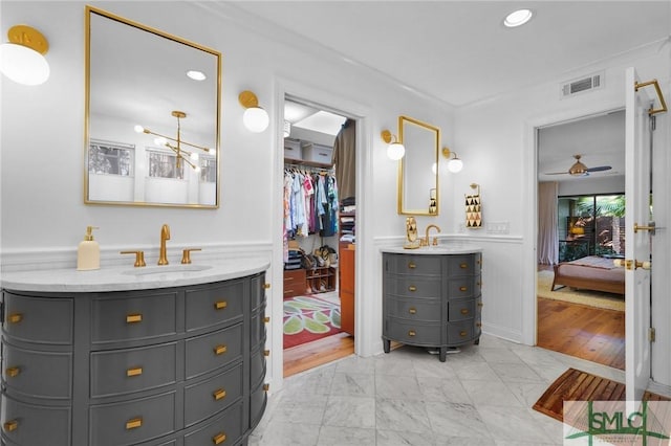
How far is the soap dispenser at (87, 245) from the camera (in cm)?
142.8
